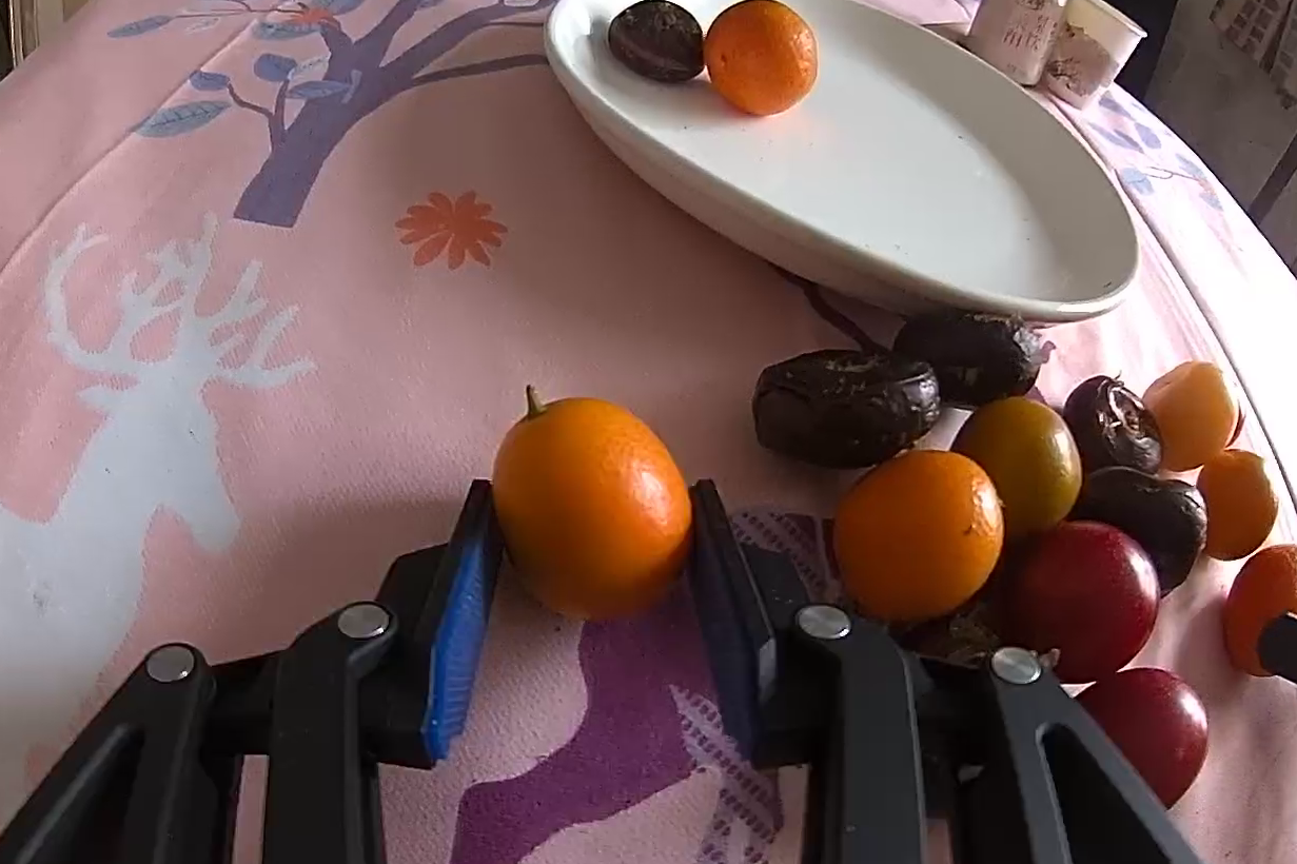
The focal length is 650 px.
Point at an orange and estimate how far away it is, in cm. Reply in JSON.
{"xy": [590, 495], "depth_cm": 9.7}
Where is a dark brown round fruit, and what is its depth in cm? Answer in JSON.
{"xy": [1112, 425], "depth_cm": 14.3}
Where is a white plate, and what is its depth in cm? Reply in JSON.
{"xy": [918, 177], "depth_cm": 23.8}
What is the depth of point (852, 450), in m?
0.129
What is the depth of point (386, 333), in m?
0.159
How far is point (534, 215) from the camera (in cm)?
19.5
